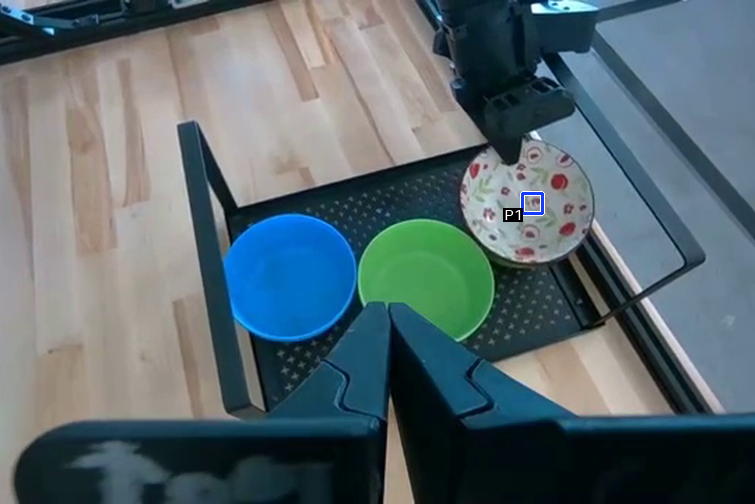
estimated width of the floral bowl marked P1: 116 mm.
